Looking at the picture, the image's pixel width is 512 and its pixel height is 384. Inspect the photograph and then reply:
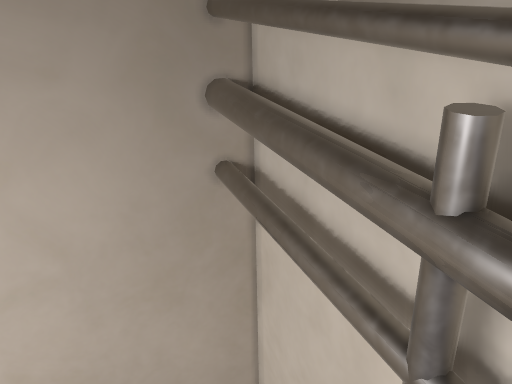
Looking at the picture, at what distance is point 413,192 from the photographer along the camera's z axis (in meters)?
0.76

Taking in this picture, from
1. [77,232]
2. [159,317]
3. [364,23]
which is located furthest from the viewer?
[159,317]

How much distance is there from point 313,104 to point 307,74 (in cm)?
8.9

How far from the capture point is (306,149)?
1.03 metres

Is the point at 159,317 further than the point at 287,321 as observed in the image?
Yes

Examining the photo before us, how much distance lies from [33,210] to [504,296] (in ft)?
4.88

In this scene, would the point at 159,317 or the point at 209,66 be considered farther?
the point at 159,317

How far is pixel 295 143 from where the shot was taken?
3.535 feet

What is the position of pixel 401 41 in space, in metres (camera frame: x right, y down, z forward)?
(0.227, -0.235, 0.721)

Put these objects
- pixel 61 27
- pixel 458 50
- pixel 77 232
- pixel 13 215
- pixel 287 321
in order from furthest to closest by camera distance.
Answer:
1. pixel 287 321
2. pixel 77 232
3. pixel 13 215
4. pixel 61 27
5. pixel 458 50

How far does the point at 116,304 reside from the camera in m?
1.86

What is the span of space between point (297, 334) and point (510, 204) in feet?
3.75

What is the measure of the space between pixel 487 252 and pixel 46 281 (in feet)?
5.14

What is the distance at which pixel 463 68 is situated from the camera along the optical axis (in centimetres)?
81.6

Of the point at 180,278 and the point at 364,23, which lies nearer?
the point at 364,23

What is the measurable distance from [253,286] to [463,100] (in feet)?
4.79

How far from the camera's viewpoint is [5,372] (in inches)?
70.40

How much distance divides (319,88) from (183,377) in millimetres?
1526

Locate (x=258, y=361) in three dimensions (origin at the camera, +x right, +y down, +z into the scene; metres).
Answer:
(0.012, 0.843, 2.298)

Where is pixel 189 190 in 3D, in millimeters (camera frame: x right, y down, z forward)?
(-259, -6, 1801)

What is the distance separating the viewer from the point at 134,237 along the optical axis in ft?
5.86

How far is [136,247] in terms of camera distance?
5.922 feet

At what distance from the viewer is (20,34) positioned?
1391 millimetres
